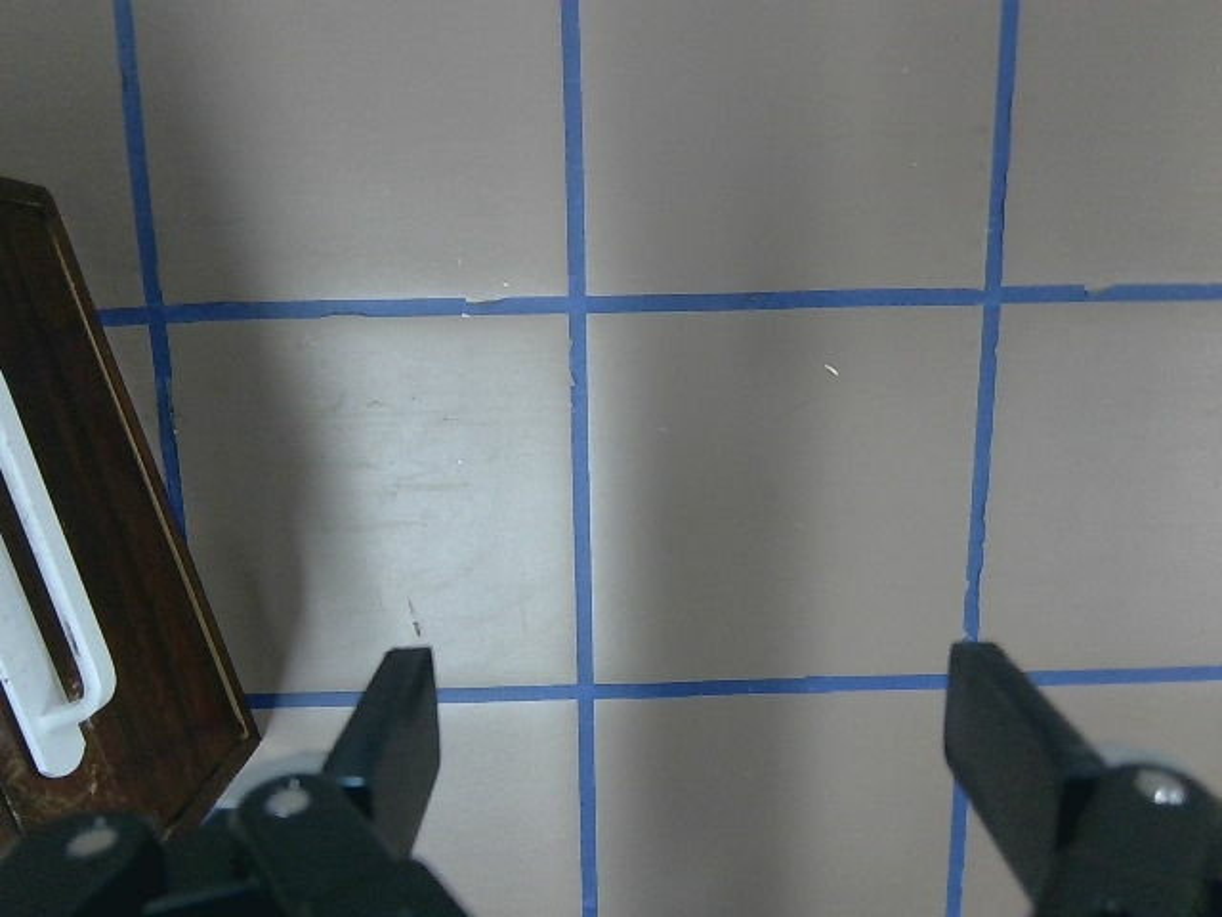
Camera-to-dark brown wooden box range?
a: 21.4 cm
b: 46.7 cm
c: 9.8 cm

b

